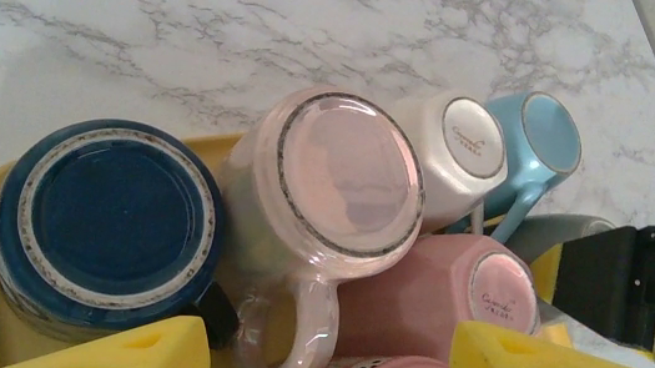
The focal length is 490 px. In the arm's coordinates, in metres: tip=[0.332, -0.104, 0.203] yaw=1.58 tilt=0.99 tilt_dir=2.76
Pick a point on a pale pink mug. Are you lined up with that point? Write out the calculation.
Pale pink mug: at (339, 182)
Going straight down, the gripper lands at: (145, 364)
Offset right in the image ≈ 0.046 m
Offset up in the image ≈ 0.070 m
Image right, in the arm's axes = (cos(yaw), sin(yaw)) = (cos(1.58), sin(1.58)) = (-0.009, 1.000)
Image up, in the arm's axes = (-sin(yaw), cos(yaw)) = (-1.000, -0.009)
Move = offset right × image right + offset up × image up = 0.046 × (-0.009, 1.000) + 0.070 × (-1.000, -0.009) = (-0.070, 0.045) m
Target = tip + move = (0.332, -0.104) + (-0.070, 0.045) = (0.262, -0.059) m
Length of the move = √((-0.070)² + 0.045²) = 0.083 m
Lined up (within 0.02 m)? 0.083 ≥ 0.02, so no
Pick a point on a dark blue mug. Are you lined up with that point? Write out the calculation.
Dark blue mug: at (105, 213)
Going straight down, the gripper lands at: (145, 364)
Offset right in the image ≈ -0.037 m
Offset up in the image ≈ 0.051 m
Image right, in the arm's axes = (cos(yaw), sin(yaw)) = (cos(1.58), sin(1.58)) = (-0.009, 1.000)
Image up, in the arm's axes = (-sin(yaw), cos(yaw)) = (-1.000, -0.009)
Move = offset right × image right + offset up × image up = -0.037 × (-0.009, 1.000) + 0.051 × (-1.000, -0.009) = (-0.051, -0.037) m
Target = tip + move = (0.332, -0.104) + (-0.051, -0.037) = (0.281, -0.141) m
Length of the move = √((-0.051)² + (-0.037)²) = 0.063 m
Lined up (within 0.02 m)? 0.063 ≥ 0.02, so no
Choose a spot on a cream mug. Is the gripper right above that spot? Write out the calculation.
Cream mug: at (467, 137)
Going straight down, the gripper lands at: (145, 364)
Offset right in the image ≈ 0.127 m
Offset up in the image ≈ 0.115 m
Image right, in the arm's axes = (cos(yaw), sin(yaw)) = (cos(1.58), sin(1.58)) = (-0.009, 1.000)
Image up, in the arm's axes = (-sin(yaw), cos(yaw)) = (-1.000, -0.009)
Move = offset right × image right + offset up × image up = 0.127 × (-0.009, 1.000) + 0.115 × (-1.000, -0.009) = (-0.116, 0.126) m
Target = tip + move = (0.332, -0.104) + (-0.116, 0.126) = (0.216, 0.022) m
Length of the move = √((-0.116)² + 0.126²) = 0.171 m
Lined up (within 0.02 m)? 0.171 ≥ 0.02, so no
